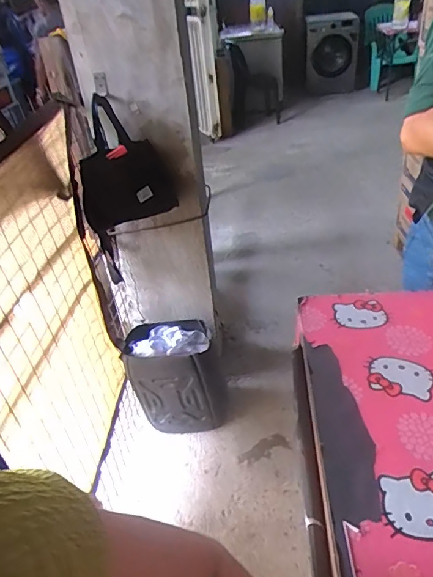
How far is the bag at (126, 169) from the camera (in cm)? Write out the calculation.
Endpoints: (96, 93), (96, 233)
Actual span ≈ 39.0 cm
Apparent span = 233 - 93 = 140 px
Focal length ≈ 460 px
Depth = focal length * actual span / apparent span = 460 * 39.0 / 140 = 128.1 cm
